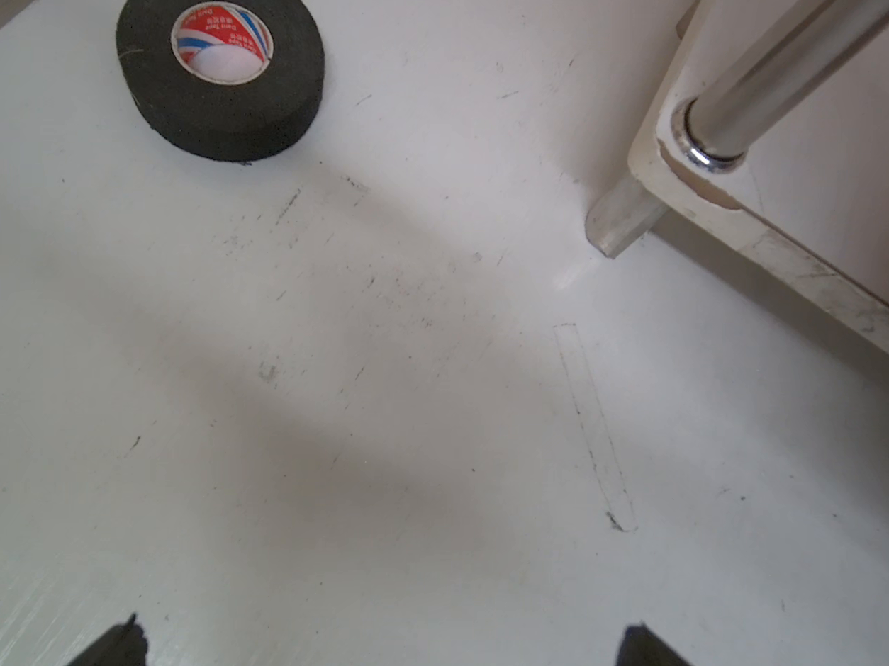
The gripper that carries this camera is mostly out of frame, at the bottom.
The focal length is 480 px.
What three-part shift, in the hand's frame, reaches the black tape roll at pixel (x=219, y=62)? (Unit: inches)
Getting the fingertips onto the black tape roll at pixel (x=219, y=62) requires moving 3.1 in to the left, 4.5 in up and 8.1 in forward.
